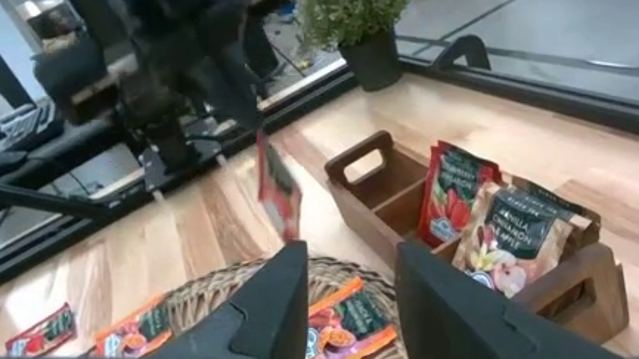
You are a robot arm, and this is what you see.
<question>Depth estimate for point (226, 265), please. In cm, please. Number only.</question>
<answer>48.9</answer>
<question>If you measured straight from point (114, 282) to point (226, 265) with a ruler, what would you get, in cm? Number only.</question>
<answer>15.9</answer>
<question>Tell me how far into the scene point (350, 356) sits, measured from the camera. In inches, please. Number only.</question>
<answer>12.7</answer>
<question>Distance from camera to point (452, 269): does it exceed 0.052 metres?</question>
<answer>yes</answer>
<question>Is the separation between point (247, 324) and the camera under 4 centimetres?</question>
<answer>no</answer>
